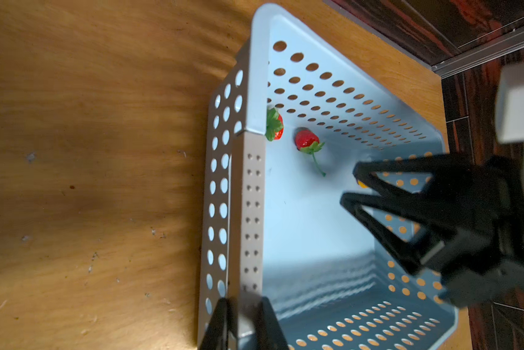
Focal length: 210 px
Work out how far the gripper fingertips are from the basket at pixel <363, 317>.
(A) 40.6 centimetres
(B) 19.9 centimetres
(B)

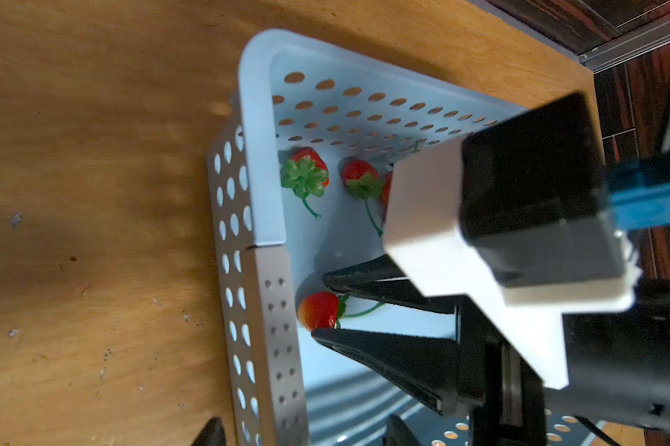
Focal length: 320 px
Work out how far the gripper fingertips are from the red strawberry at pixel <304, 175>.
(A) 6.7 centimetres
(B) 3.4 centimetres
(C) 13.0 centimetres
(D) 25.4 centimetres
(C)

